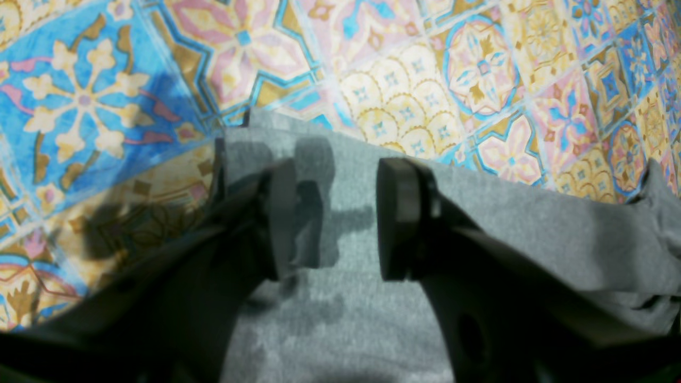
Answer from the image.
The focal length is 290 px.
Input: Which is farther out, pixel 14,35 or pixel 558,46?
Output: Pixel 558,46.
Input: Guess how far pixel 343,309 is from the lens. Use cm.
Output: 18.8 cm.
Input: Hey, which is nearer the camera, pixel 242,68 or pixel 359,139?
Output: Pixel 242,68.
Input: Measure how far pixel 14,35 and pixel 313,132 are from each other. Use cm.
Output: 15.5 cm.
